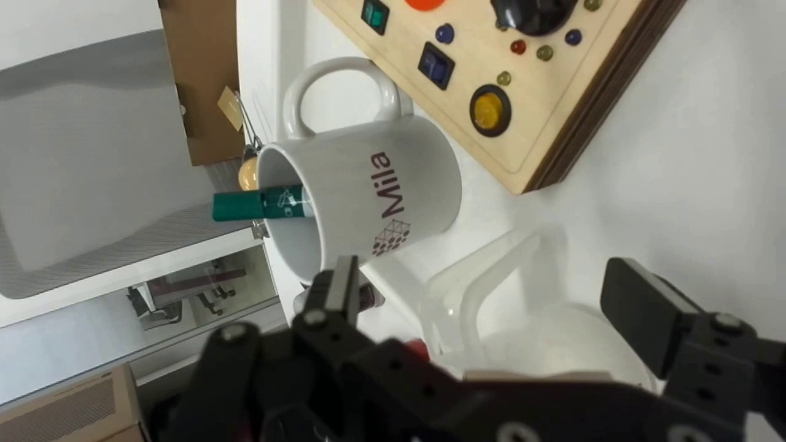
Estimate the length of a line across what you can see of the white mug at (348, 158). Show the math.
Real size ≈ 11.4 cm
Edges: (314, 65), (384, 254)
Size in the image = √((384 - 314)² + (254 - 65)²) = 202 px
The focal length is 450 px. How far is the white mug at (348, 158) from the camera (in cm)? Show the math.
Distance = focal length · real size / size in the image = 450 · 11.4 / 202 = 25.4 cm
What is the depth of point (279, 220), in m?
0.290
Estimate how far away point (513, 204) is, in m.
0.246
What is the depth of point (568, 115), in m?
0.175
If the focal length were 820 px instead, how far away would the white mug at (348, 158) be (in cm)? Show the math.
Distance = focal length · real size / size in the image = 820 · 11.4 / 202 = 46.3 cm
